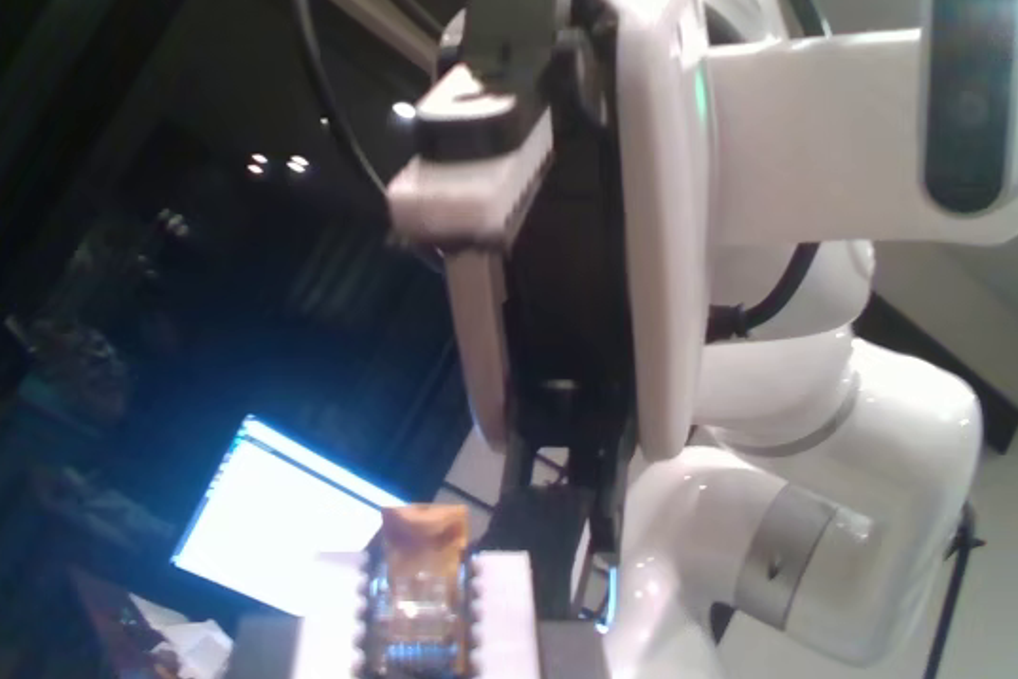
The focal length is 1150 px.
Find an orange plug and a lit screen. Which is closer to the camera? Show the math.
Orange plug: at (414, 592), depth ≈ 12.7 cm
Lit screen: at (283, 522), depth ≈ 220.4 cm
Depths: 12.7 < 220.4
Closer: orange plug
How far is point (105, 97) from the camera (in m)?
2.98
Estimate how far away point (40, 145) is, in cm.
291.4
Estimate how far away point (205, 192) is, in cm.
308.9
